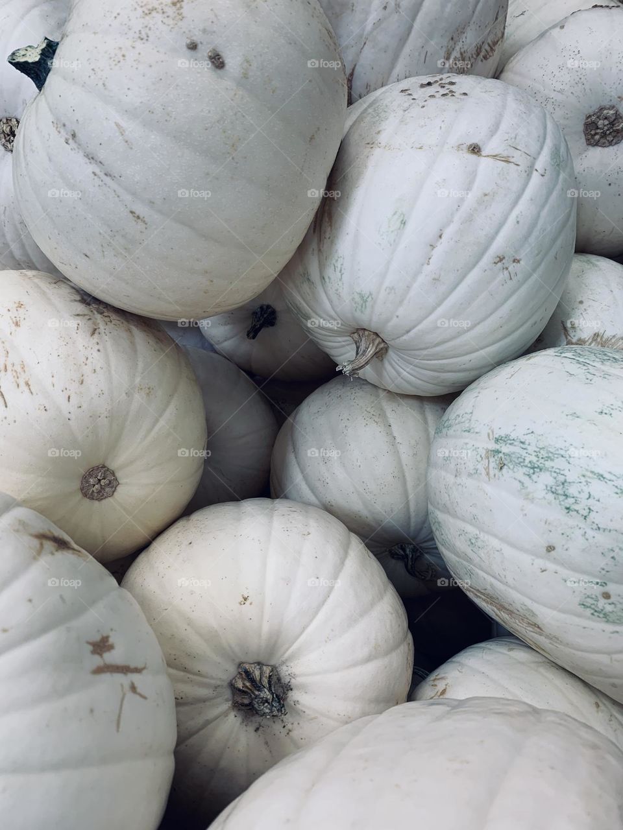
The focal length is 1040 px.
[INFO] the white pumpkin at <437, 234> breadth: 26.8 cm
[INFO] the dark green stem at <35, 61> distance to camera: 77.6 cm
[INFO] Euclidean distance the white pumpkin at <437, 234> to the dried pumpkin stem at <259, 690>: 38.6 cm
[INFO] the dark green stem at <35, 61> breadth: 3.6 cm
